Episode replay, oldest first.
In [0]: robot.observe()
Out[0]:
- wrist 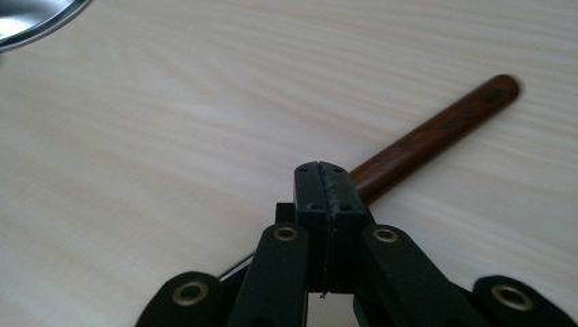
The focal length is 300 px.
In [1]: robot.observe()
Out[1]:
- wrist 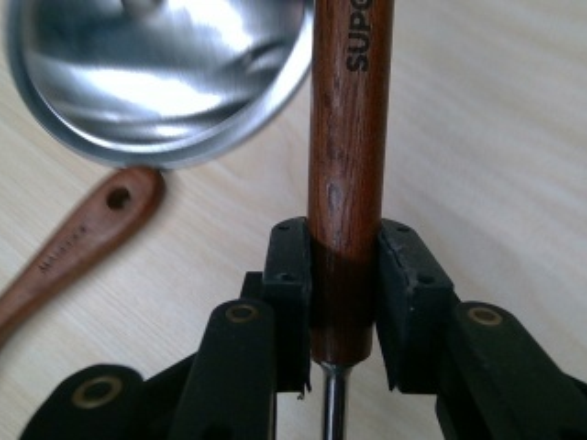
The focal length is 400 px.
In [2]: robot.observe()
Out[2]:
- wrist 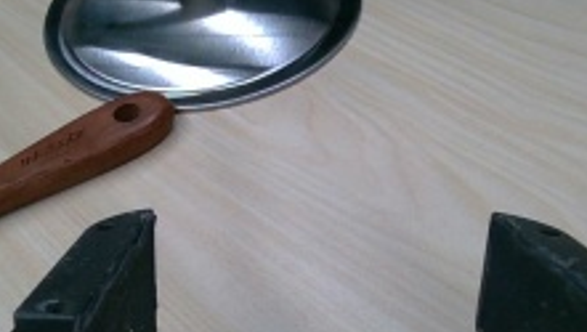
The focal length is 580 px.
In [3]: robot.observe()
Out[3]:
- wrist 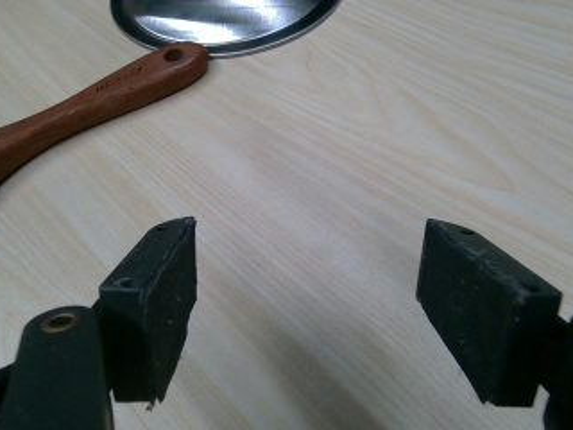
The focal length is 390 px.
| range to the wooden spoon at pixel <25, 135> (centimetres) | 16.7 |
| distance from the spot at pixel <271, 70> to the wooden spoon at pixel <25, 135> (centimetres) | 12.0 |
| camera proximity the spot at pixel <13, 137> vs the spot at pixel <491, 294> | spot at pixel <491, 294> |
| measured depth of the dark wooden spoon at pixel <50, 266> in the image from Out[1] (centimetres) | 15.6 |
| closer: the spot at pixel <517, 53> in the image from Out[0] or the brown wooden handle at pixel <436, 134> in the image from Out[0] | brown wooden handle at pixel <436, 134> in the image from Out[0] |
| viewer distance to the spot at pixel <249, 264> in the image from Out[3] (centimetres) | 14.6 |
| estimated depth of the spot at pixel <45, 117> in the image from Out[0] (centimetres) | 17.5 |
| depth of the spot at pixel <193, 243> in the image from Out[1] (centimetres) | 16.5 |
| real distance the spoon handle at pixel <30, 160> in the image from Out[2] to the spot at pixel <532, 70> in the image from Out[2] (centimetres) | 19.5 |
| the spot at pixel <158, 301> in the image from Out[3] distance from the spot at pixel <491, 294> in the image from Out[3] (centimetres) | 6.0 |
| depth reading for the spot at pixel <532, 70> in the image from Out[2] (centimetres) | 23.8 |
